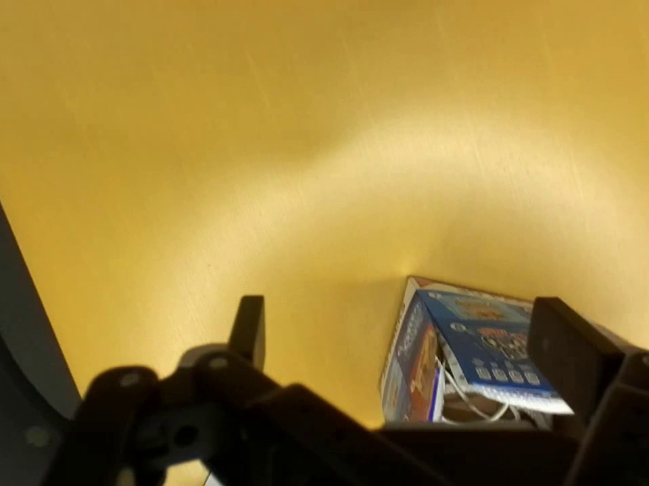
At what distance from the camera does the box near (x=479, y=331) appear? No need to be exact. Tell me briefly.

Roughly 48 centimetres from the viewpoint.

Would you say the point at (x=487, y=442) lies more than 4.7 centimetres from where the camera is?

yes

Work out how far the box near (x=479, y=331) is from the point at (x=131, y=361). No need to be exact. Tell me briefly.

Straight line: 43 centimetres.

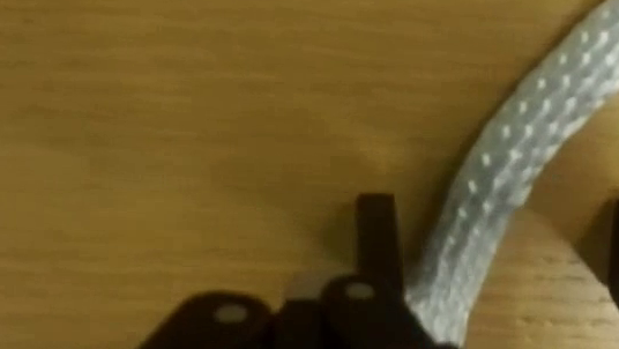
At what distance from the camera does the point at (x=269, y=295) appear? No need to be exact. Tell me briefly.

Roughly 18 centimetres from the viewpoint.

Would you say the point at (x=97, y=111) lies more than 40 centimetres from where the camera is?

no

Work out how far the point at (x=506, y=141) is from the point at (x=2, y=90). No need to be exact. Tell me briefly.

Straight line: 10 centimetres.

